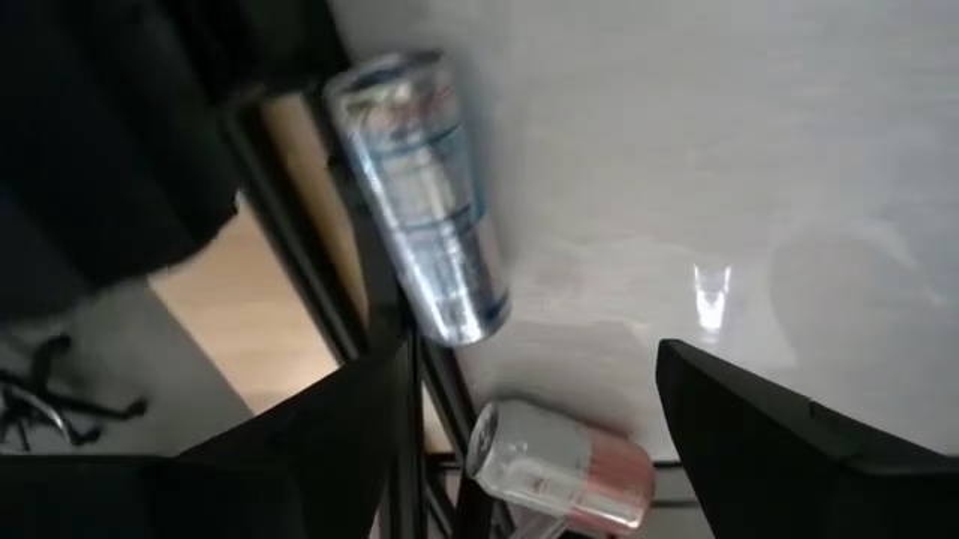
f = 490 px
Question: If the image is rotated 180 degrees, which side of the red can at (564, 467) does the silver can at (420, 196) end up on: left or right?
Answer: right

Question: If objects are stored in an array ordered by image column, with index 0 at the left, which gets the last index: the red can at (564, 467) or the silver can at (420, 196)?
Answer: the red can

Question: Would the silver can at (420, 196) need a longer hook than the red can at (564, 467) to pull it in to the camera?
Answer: no

